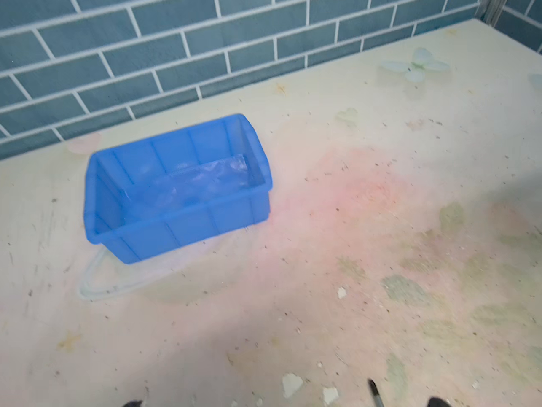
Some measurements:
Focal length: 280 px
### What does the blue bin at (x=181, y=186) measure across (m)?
about 0.139 meters

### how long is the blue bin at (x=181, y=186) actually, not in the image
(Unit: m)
about 0.199 meters

